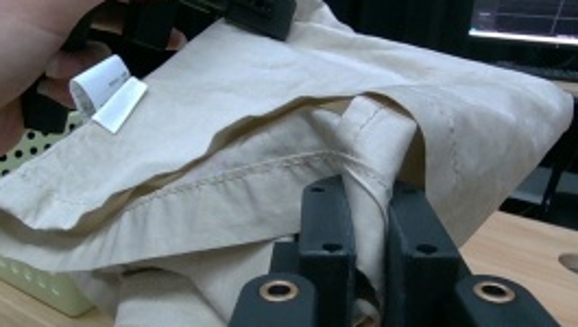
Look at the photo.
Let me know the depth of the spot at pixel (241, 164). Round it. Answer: roughly 0.12 metres
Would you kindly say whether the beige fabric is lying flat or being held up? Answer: Being held up
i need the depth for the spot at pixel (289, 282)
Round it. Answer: roughly 0.07 metres
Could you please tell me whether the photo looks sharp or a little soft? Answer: A little soft
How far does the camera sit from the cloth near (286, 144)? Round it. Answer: roughly 0.12 metres
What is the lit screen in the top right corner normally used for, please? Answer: Displaying information from a computer
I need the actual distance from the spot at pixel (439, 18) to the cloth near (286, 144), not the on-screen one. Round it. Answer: roughly 2.20 metres
